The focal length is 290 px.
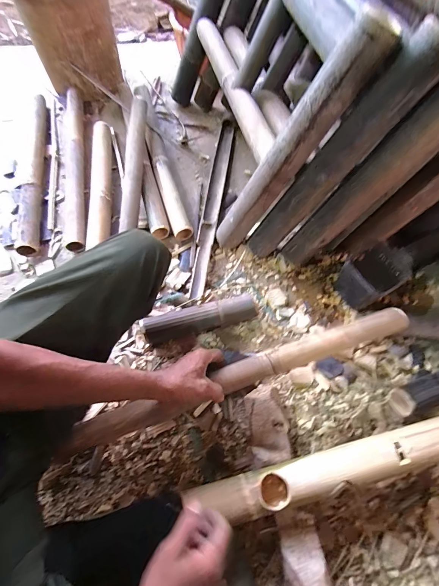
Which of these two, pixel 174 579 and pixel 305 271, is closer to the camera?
pixel 174 579

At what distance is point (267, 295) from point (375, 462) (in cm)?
39.4

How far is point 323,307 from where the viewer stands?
28.41 inches

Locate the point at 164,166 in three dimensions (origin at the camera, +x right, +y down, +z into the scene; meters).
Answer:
(-0.162, -0.371, 0.857)

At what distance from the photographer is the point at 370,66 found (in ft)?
1.426

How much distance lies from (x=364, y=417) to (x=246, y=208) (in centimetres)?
51.5

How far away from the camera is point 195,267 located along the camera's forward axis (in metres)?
0.747

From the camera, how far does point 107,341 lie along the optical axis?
48.3 centimetres

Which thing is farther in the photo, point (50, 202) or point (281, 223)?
point (50, 202)

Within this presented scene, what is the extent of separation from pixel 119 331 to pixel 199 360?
14.6 centimetres

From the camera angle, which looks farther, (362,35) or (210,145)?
(210,145)

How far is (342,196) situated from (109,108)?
0.885m

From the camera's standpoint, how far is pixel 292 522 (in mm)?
494

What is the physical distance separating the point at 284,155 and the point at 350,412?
1.759 ft

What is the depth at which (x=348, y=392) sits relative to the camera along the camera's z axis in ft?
2.060

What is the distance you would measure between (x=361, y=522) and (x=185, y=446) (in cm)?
34.4

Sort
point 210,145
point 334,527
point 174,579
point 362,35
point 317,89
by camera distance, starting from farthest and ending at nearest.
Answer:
1. point 210,145
2. point 334,527
3. point 317,89
4. point 362,35
5. point 174,579

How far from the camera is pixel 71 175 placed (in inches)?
34.20

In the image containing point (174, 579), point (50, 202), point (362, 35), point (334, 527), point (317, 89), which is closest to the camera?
point (174, 579)

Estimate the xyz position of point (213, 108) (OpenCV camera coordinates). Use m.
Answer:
(-0.021, -0.667, 1.053)

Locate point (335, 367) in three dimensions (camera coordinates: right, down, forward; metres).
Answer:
(0.258, 0.166, 0.649)

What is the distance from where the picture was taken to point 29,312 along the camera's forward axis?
41.4cm

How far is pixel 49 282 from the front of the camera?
0.432 metres
